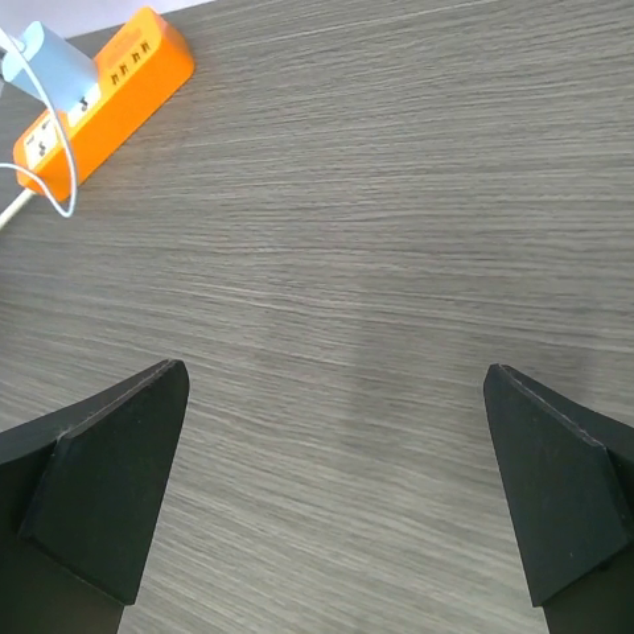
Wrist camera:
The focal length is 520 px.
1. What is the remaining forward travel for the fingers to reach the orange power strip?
Approx. 264 mm.
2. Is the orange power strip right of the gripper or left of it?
Left.
